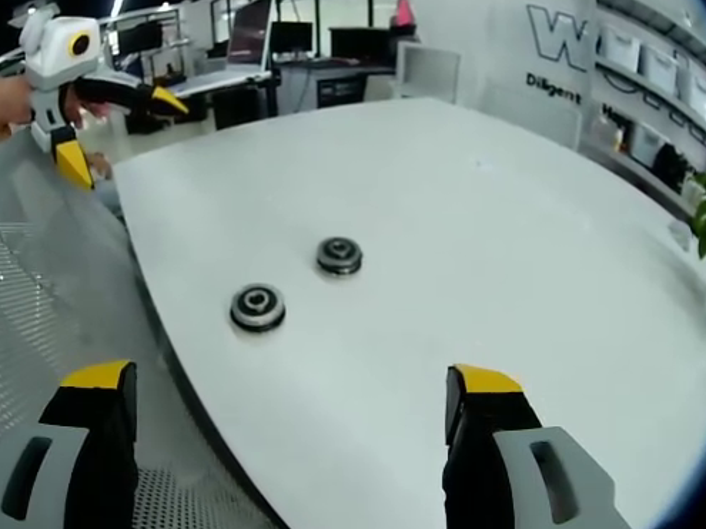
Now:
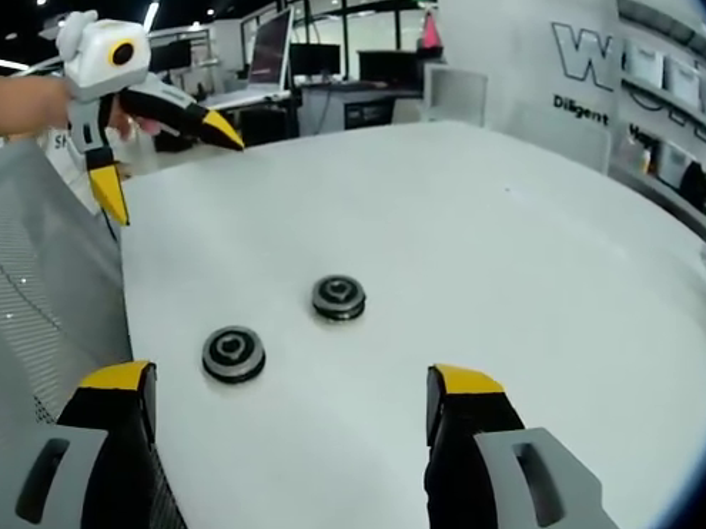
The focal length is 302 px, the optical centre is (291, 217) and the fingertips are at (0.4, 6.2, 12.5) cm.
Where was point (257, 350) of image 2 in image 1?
[279, 302]
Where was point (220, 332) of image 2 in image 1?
[245, 289]
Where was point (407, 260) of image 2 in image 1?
[393, 224]
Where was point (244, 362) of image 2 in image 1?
[269, 313]
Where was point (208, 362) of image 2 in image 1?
[237, 314]
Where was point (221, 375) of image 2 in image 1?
[249, 325]
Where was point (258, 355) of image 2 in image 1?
[280, 307]
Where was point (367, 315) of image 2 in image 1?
[364, 271]
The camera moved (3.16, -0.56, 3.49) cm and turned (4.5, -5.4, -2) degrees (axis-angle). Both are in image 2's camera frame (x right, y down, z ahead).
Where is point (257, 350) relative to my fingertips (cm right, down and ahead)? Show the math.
Same point in image 1: (279, 302)
Lens distortion: small
Corrected for the turn = (279, 302) rotated by (-4.5, 5.4, 2) degrees = (304, 328)
Parallax in x = 304 - 257 = 47 px
Pixels from centre = 304 - 291 = 13 px
Depth = (focal length · move right - pixels from centre · move ahead) / parallax = (302 · 3.16 - 13 · 3.49) / 47 = (954.32 - 45.37) / 47 = 908.95 / 47 = 19.3 cm
Right of the camera ≈ -2.4 cm
Down from the camera ≈ 9.1 cm
From the fingertips = (right, down, depth) - fingertips = (-2.4, 9.1, 19.3) - (0.4, 6.2, 12.5) = (-2.8, 2.9, 6.8) cm
Would the fingertips close on that exact spot? no
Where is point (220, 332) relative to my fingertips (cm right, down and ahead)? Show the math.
Same point in image 1: (245, 289)
Lens distortion: small
Corrected for the turn = (245, 289) rotated by (-4.5, 5.4, 2) degrees = (270, 313)
Parallax in x = 270 - 220 = 50 px
Pixels from centre = 270 - 291 = -21 px
Depth = (focal length · move right - pixels from centre · move ahead) / parallax = (302 · 3.16 - (-21) · 3.49) / 50 = (954.32 - (-73.29)) / 50 = 1027.61 / 50 = 20.6 cm
Right of the camera ≈ -5.2 cm
Down from the camera ≈ 8.4 cm
From the fingertips = (right, down, depth) - fingertips = (-5.2, 8.4, 20.6) - (0.4, 6.2, 12.5) = (-5.6, 2.2, 8.1) cm
Would the fingertips close on that exact spot? no
